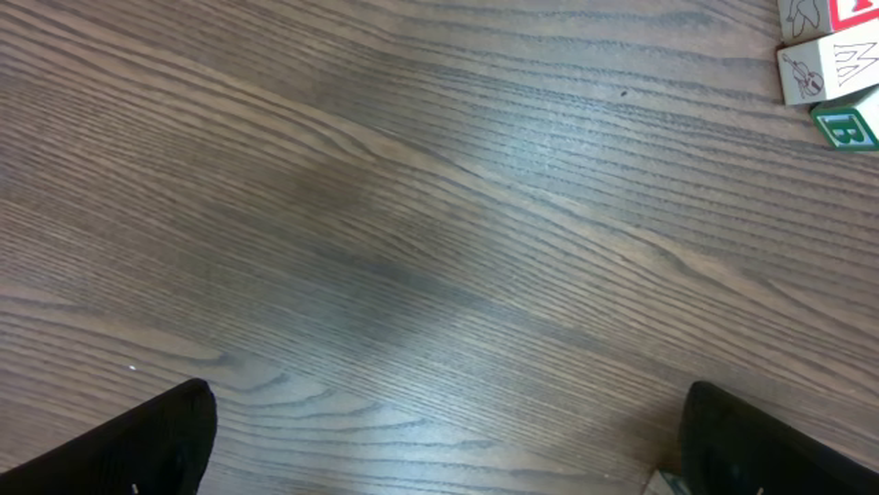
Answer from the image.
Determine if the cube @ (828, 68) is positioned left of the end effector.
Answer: nope
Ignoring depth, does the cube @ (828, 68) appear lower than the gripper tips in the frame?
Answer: Nope.
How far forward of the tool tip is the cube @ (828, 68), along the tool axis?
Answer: Estimated 6.5in.
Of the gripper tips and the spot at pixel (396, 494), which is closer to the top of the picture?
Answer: The gripper tips are closer to the top edge than the spot at pixel (396, 494).
